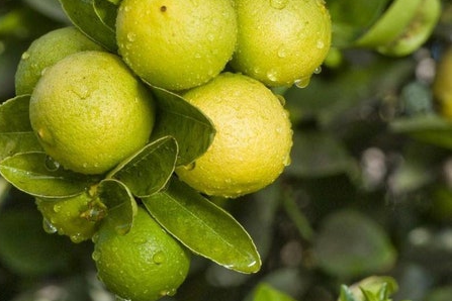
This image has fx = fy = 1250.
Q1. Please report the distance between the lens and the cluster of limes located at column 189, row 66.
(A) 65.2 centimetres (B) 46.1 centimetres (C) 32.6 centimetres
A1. (B)

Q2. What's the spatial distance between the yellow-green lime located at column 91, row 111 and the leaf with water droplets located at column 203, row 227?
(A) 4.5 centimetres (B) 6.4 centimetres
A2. (B)

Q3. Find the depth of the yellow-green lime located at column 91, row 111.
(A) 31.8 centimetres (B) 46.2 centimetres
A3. (B)

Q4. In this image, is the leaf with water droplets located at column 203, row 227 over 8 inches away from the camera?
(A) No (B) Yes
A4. (B)

